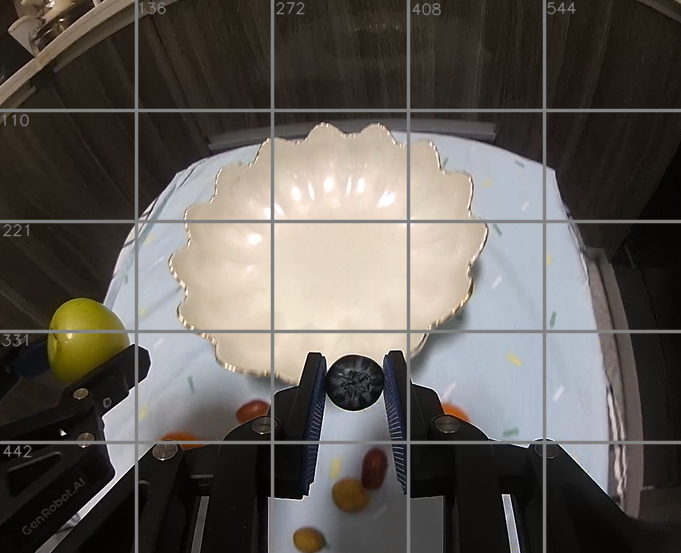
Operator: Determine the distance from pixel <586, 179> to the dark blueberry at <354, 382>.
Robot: 72.4 centimetres
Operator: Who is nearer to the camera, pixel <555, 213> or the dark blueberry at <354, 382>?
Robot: the dark blueberry at <354, 382>
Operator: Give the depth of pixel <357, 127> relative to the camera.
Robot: 56.9 centimetres
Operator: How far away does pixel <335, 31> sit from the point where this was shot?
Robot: 42.0 centimetres
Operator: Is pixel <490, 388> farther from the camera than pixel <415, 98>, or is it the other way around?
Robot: pixel <415, 98>
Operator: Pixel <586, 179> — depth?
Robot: 55.1 centimetres
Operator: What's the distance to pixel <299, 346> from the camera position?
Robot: 28.6 centimetres
